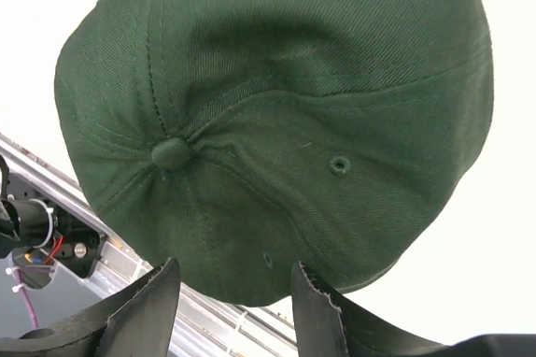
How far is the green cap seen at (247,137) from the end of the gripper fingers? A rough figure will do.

Something like 5 centimeters.

